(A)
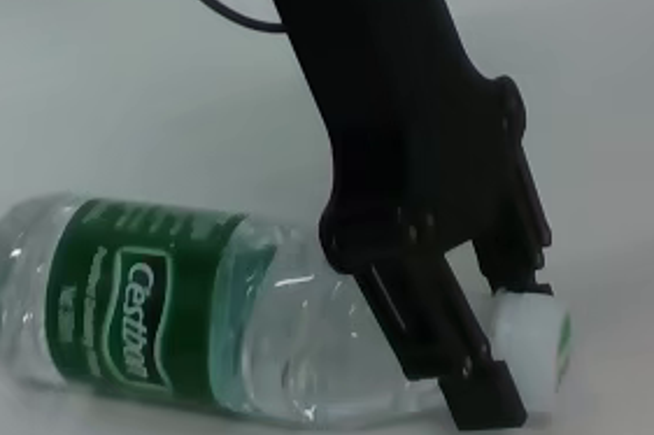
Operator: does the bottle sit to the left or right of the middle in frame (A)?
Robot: Left
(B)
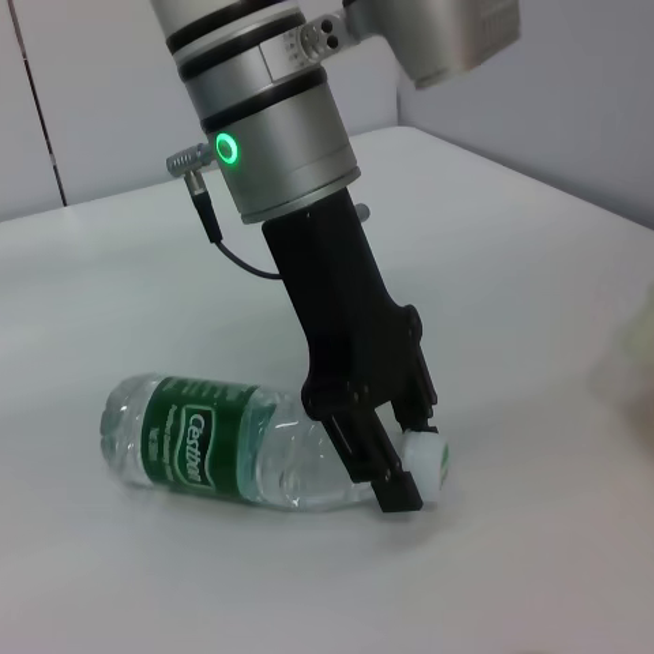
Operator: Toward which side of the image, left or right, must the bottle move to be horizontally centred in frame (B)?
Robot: Right
